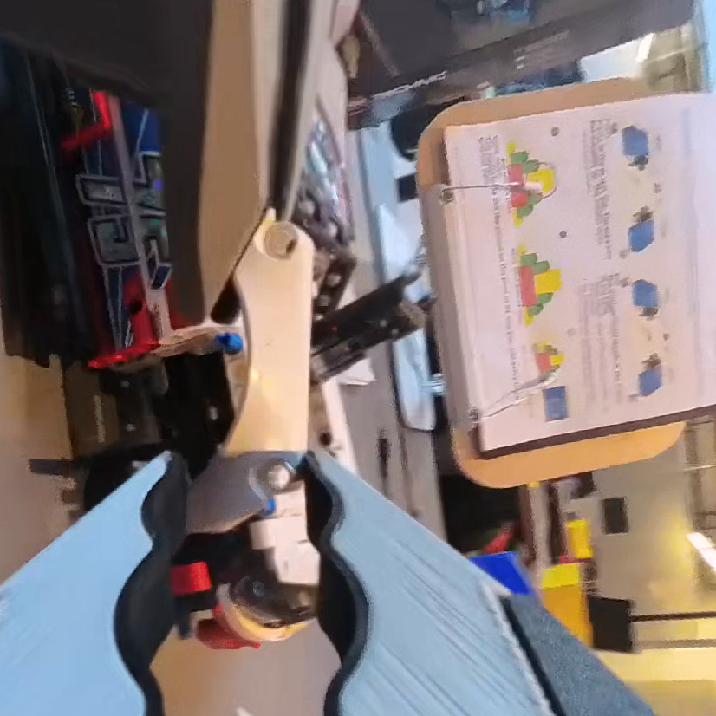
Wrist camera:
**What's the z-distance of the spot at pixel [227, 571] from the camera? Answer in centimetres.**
Approximately 19 centimetres

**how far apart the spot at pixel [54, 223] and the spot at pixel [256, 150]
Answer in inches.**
Approximately 4 inches

